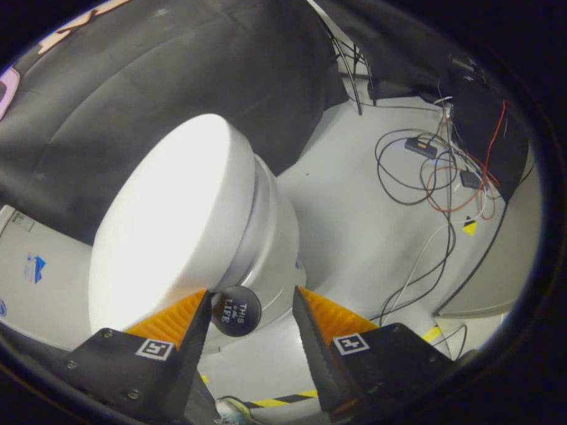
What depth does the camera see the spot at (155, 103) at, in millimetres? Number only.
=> 398
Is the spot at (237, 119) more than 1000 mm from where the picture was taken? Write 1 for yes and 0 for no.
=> 0
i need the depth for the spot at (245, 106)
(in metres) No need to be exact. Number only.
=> 0.54
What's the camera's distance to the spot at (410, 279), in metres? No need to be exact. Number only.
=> 0.34
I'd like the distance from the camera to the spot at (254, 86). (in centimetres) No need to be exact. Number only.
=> 50
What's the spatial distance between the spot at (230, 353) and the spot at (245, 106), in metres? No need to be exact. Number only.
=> 0.80
